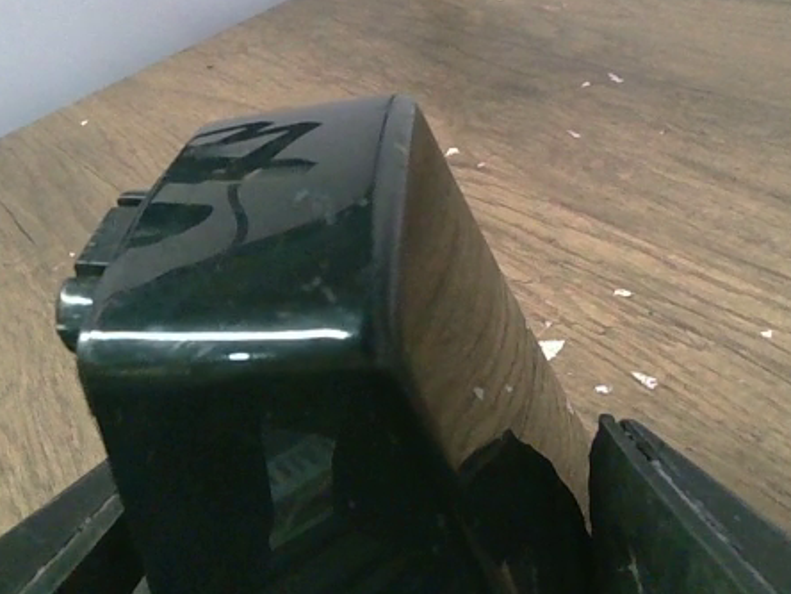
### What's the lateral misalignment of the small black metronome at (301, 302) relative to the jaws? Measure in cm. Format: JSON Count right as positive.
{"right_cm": -0.8}

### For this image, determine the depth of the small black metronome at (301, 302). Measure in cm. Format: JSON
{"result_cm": 5.4}

